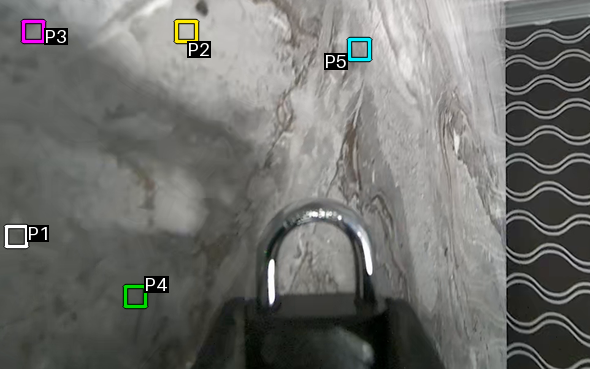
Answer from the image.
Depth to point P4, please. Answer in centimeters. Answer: 9.6
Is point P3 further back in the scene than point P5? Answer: No
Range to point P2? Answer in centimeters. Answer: 9.9
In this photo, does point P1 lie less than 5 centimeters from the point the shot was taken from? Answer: No
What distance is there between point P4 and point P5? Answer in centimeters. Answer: 13.0
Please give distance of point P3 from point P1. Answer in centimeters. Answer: 3.3
